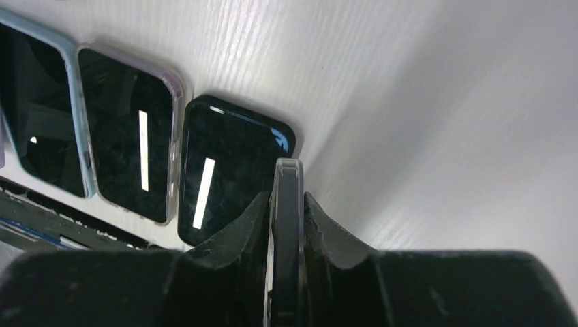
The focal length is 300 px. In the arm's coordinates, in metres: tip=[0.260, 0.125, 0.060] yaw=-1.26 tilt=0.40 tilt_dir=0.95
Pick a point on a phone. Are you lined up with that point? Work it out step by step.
Phone: pixel (41, 90)
Spot straight below the gripper: (305, 146)
Gap right in the image ≈ -0.194 m
Gap up in the image ≈ 0.027 m
Image right, in the arm's axes = (cos(yaw), sin(yaw)) = (cos(-1.26), sin(-1.26)) = (0.306, -0.952)
Image up, in the arm's axes = (-sin(yaw), cos(yaw)) = (0.952, 0.306)
Move = gap right * image right + gap up * image up = -0.194 * (0.306, -0.952) + 0.027 * (0.952, 0.306) = (-0.034, 0.193) m
Target = tip + move = (0.260, 0.125) + (-0.034, 0.193) = (0.226, 0.318) m
Distance to move = sqrt((-0.034)^2 + 0.193^2) = 0.196 m
Lined up (within 0.02 m)? 0.196 >= 0.02, so no
